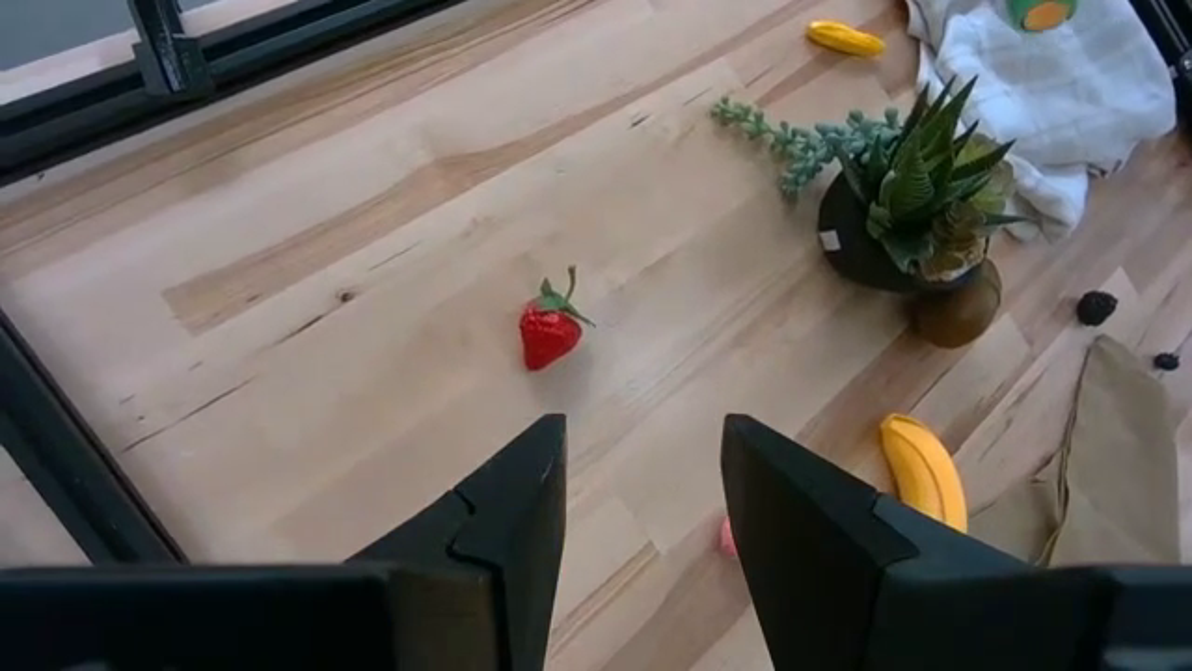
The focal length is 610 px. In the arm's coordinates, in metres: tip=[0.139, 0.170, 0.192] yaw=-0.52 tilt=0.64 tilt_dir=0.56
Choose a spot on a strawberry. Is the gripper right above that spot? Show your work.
Strawberry: pixel (548, 332)
Where the gripper would land: (486, 458)
Offset right in the picture ≈ 0.026 m
Offset up in the picture ≈ 0.062 m
Picture right, in the arm's axes = (cos(yaw), sin(yaw)) = (cos(-0.52), sin(-0.52)) = (0.868, -0.497)
Picture up, in the arm's axes = (-sin(yaw), cos(yaw)) = (0.497, 0.868)
Move = offset right × picture right + offset up × picture up = 0.026 × (0.868, -0.497) + 0.062 × (0.497, 0.868) = (0.053, 0.041) m
New position = tip + move = (0.139, 0.170) + (0.053, 0.041) = (0.192, 0.211) m
Distance to move = √(0.053² + 0.041²) = 0.067 m
Lined up (within 0.02 m)? 0.067 ≥ 0.02, so no
